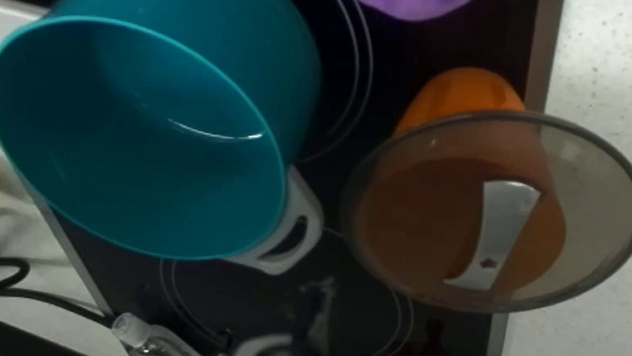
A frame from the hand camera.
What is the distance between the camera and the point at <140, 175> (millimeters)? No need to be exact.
The point at <140, 175> sits about 299 mm away.

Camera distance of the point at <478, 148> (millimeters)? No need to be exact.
Estimated at 197 mm.

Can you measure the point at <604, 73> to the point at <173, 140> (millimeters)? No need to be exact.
It's about 209 mm.

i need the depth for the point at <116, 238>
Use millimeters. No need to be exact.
I'd estimate 274 mm.

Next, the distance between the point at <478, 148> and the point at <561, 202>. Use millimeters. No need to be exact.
It comes to 37 mm.

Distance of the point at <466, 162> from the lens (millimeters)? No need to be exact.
The camera is 201 mm from the point at <466, 162>.

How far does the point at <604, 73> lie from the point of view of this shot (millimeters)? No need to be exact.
It's roughly 263 mm from the lens.

